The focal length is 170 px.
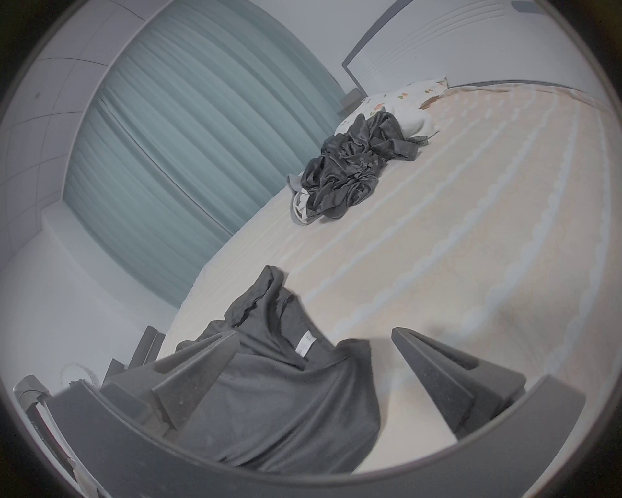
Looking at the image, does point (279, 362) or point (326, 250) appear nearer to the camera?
point (279, 362)

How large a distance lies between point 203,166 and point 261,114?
2.267 feet

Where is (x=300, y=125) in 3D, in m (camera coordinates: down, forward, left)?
(-1.077, 1.259, 0.086)

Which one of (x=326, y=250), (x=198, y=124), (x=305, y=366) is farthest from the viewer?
(x=198, y=124)

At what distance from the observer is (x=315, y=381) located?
136 mm

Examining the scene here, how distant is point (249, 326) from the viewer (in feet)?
0.950

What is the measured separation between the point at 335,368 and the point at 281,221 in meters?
0.541

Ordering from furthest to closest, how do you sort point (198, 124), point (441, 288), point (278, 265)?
point (198, 124) > point (278, 265) > point (441, 288)

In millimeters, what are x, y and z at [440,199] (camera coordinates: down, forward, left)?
(-71, 196, -183)

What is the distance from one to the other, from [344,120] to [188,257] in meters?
2.054

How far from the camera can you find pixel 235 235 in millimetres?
1238

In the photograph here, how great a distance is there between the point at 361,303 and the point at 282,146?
1520 millimetres

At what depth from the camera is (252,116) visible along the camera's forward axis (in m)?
1.144

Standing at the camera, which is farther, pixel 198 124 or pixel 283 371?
pixel 198 124

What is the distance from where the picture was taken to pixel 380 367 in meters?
0.126

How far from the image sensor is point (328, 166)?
0.349 meters

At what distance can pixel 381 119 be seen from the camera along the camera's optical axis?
316 millimetres

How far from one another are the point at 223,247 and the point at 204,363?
139.1 centimetres

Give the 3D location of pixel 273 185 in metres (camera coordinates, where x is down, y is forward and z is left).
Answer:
(-0.595, 1.484, 0.344)

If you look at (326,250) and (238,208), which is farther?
(238,208)

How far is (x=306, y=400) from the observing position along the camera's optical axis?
0.135 meters

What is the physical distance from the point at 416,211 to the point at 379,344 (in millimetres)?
186

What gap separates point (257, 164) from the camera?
4.468ft
